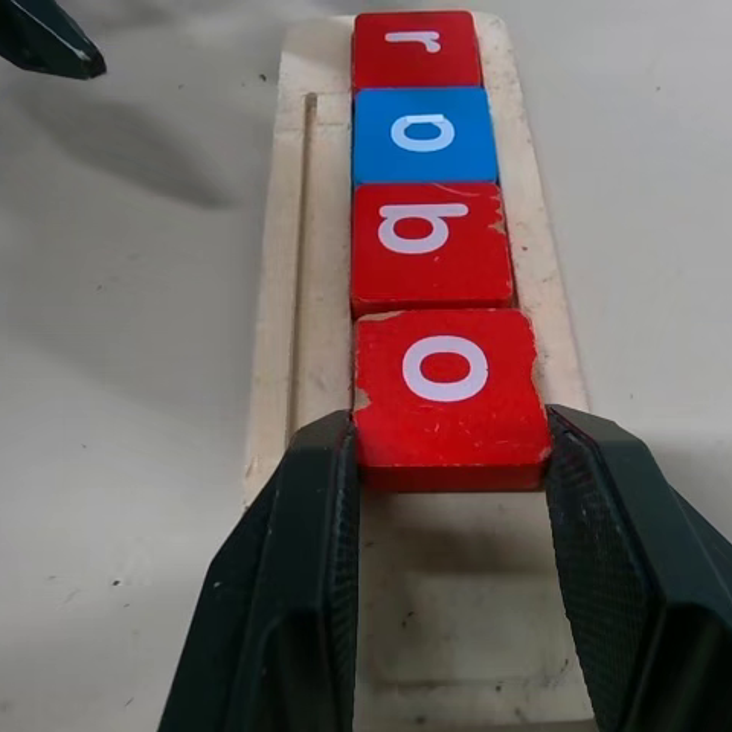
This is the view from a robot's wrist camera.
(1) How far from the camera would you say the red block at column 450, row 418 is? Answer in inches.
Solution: ~3.7 inches.
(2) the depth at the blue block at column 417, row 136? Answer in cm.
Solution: ~13.4 centimetres.
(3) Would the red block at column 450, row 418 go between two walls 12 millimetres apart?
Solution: No.
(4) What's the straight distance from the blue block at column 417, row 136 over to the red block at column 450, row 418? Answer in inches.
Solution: ~2.8 inches.
